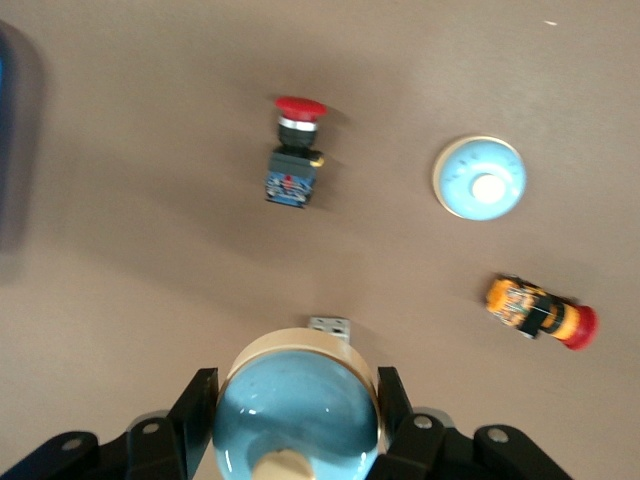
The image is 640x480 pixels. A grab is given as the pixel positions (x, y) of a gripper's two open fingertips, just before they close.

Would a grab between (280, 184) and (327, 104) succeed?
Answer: No

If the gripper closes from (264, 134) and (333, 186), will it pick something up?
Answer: Yes

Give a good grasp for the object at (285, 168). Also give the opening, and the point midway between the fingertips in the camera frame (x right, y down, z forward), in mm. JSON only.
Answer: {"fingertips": [[265, 145], [337, 159]], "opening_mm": 59, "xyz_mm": [-17, -70, 306]}

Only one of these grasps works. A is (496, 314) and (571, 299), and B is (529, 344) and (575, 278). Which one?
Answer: B

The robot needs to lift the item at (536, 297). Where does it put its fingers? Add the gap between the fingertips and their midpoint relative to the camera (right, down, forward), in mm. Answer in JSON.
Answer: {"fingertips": [[516, 334], [551, 278]], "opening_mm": 59, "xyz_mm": [179, 56, 326]}

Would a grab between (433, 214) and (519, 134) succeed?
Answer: Yes

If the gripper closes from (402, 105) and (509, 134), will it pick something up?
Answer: No

